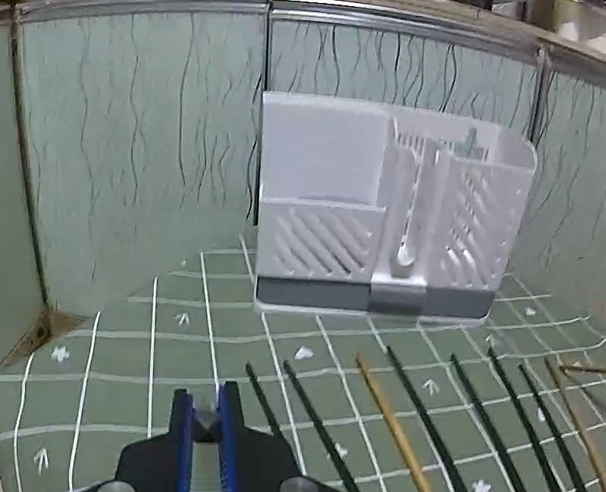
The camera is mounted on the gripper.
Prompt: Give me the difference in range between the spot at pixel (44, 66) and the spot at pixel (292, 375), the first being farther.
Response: 34.4 centimetres

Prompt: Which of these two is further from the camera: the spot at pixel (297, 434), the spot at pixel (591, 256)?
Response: the spot at pixel (591, 256)

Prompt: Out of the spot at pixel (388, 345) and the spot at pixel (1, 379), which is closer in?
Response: the spot at pixel (1, 379)

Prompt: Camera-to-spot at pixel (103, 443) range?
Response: 25.5 centimetres

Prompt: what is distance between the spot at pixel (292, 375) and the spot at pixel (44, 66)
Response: 69.6 centimetres

